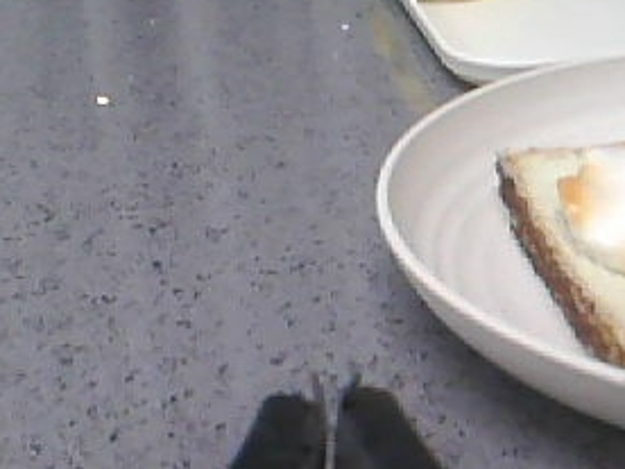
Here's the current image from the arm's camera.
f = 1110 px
1. I want to know how far the point at (540, 347) is from the camera. Tell me briefly.
Somewhere near 21.4 centimetres.
2. I want to know how far the point at (592, 309) is from the camera. Tell me briefly.
Somewhere near 24.8 centimetres.
3. I want to know how far the point at (537, 420) is from the camera. Tell me briefly.
Somewhere near 24.2 centimetres.
